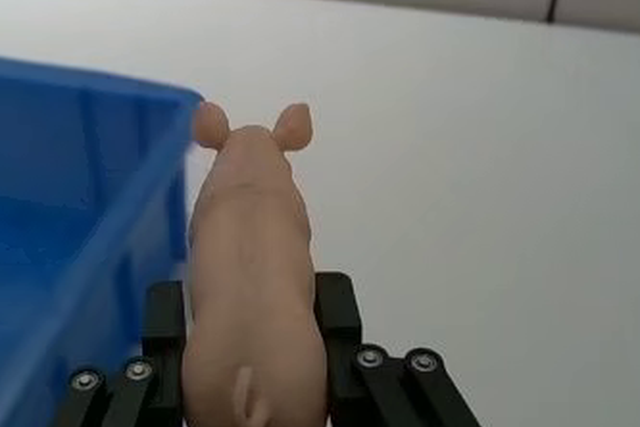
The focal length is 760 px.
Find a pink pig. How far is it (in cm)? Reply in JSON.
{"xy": [254, 358], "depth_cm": 14.8}
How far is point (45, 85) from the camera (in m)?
0.308
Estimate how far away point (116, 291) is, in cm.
24.6
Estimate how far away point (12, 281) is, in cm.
30.7
